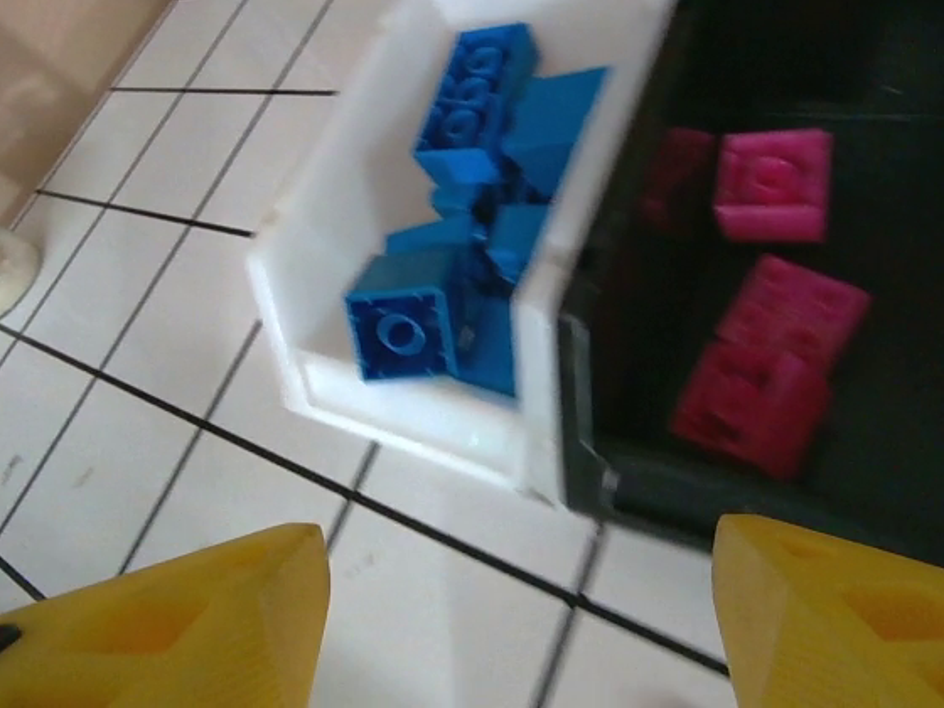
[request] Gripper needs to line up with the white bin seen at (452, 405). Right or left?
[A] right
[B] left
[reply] [B]
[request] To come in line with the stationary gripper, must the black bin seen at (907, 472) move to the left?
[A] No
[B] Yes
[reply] [B]
